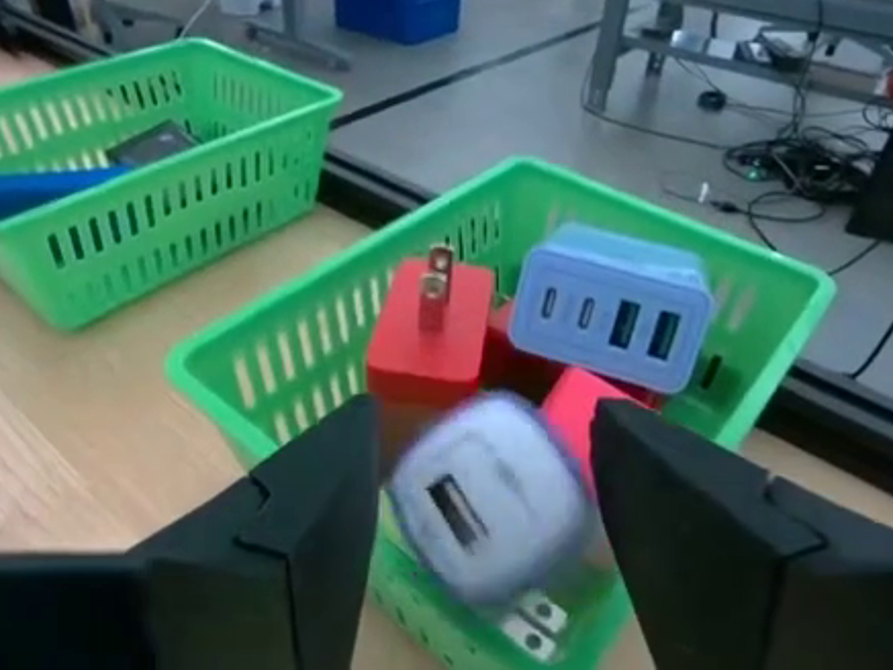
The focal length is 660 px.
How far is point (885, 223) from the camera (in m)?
1.901
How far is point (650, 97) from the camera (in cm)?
267.2
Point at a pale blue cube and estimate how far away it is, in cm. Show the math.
Location: (612, 313)
Opposite edges: (521, 276), (707, 332)
Size in the image = √((707 − 521)² + (332 − 276)²) = 194 px
Actual size ≈ 4.7 cm
Depth = focal length × actual size ÷ size in the image = 660 × 4.7 ÷ 194 = 16.0 cm
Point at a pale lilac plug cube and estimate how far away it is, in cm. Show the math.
Location: (477, 491)
Opposite edges: (415, 551), (567, 455)
Size in the image = √((567 − 415)² + (551 − 455)²) = 180 px
Actual size ≈ 3.4 cm
Depth = focal length × actual size ÷ size in the image = 660 × 3.4 ÷ 180 = 12.5 cm
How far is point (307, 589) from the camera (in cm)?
6.2
